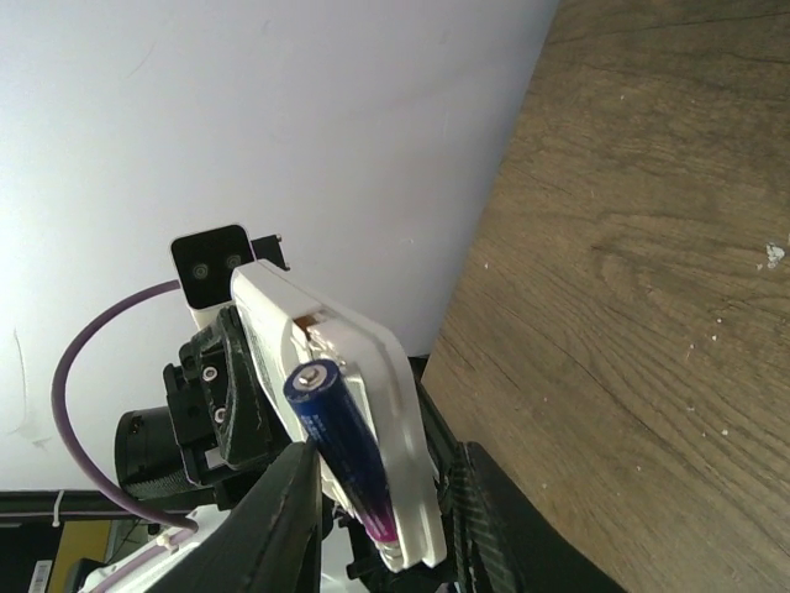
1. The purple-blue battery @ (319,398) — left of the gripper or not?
yes
